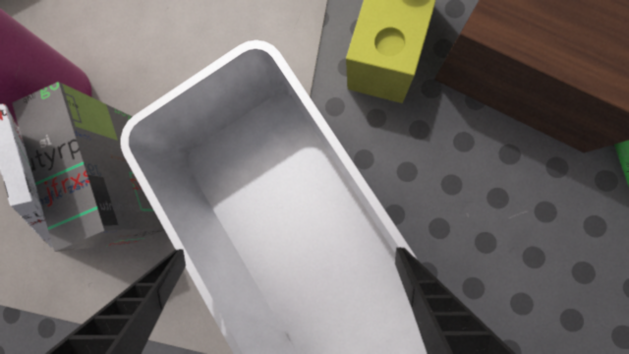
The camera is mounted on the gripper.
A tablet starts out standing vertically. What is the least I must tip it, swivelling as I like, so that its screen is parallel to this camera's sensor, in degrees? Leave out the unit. 81
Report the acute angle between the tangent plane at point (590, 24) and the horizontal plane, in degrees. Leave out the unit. 0
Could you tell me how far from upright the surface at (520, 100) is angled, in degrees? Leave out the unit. 0
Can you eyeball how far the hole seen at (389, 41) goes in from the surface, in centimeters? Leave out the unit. 0.6
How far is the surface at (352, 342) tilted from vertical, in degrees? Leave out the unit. 90
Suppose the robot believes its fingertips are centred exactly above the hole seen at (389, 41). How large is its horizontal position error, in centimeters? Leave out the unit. 14.0
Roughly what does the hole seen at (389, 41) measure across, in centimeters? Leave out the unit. 2.0
